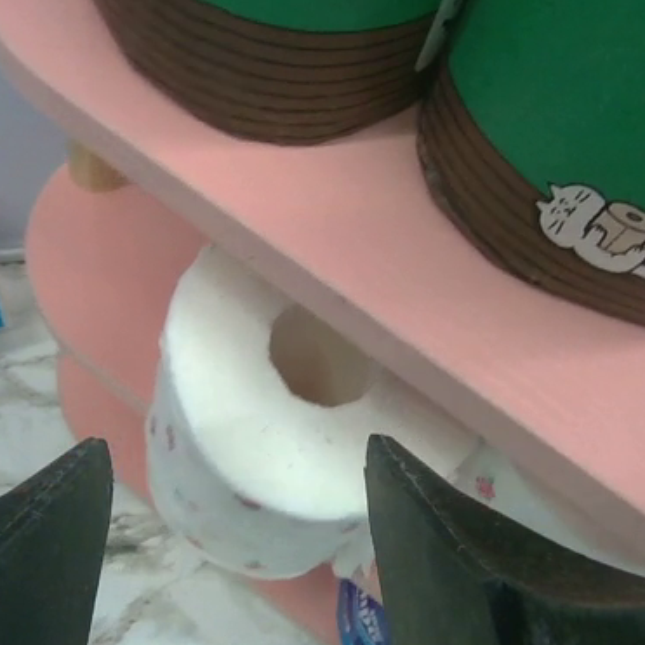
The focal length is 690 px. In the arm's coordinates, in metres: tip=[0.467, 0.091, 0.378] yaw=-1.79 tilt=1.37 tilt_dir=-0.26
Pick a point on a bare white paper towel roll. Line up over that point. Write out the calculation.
Bare white paper towel roll: at (268, 405)
Where the gripper would land: (163, 642)
Offset right in the image ~ 0.017 m
Offset up in the image ~ 0.035 m
Image right, in the arm's axes = (cos(yaw), sin(yaw)) = (cos(-1.79), sin(-1.79)) = (-0.217, -0.976)
Image up, in the arm's axes = (-sin(yaw), cos(yaw)) = (0.976, -0.217)
Move = offset right * image right + offset up * image up = 0.017 * (-0.217, -0.976) + 0.035 * (0.976, -0.217) = (0.030, -0.024) m
New position = tip + move = (0.467, 0.091) + (0.030, -0.024) = (0.497, 0.067) m
Distance to move = sqrt(0.030**2 + (-0.024)**2) = 0.038 m
Already lined up (within 0.02 m)? 0.038 >= 0.02, so no
